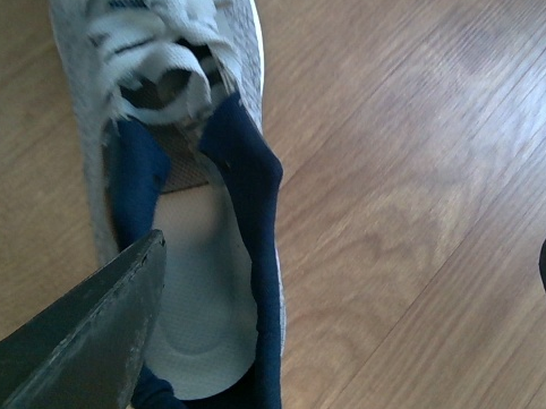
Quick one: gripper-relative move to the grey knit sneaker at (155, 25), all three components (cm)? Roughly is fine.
Approximately 6cm left, 3cm up and 8cm forward.
